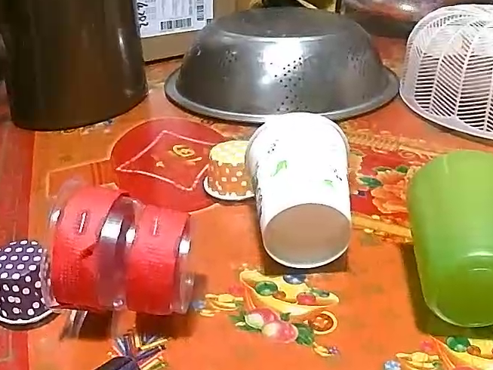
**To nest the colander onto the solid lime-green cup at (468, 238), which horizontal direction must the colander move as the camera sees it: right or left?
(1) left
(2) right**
2

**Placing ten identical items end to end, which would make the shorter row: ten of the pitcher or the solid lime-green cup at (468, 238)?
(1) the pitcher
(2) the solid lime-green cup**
2

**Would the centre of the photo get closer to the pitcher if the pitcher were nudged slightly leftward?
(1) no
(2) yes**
1

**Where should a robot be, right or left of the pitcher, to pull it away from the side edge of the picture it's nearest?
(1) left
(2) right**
2

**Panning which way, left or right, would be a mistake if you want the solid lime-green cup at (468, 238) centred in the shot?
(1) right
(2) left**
2

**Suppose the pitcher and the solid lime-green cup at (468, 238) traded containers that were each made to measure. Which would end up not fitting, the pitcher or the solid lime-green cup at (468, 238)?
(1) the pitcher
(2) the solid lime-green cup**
1

